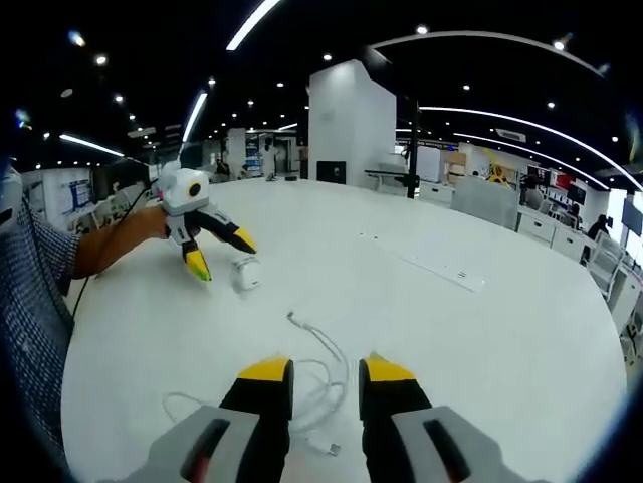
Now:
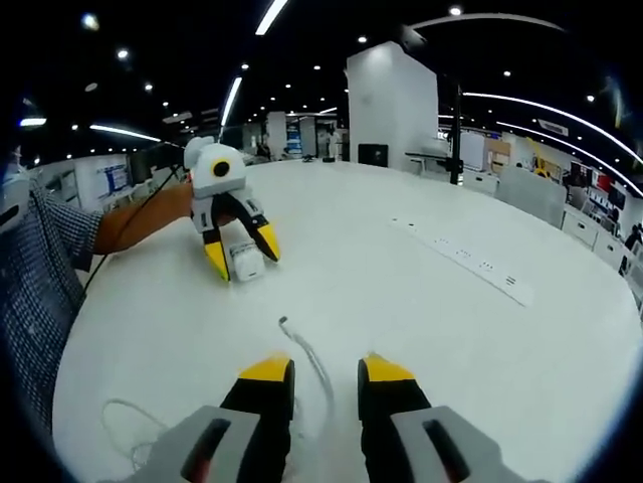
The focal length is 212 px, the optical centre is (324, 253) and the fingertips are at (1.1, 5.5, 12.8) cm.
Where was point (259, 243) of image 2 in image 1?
[238, 244]
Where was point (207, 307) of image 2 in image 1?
[195, 318]
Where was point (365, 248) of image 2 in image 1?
[339, 258]
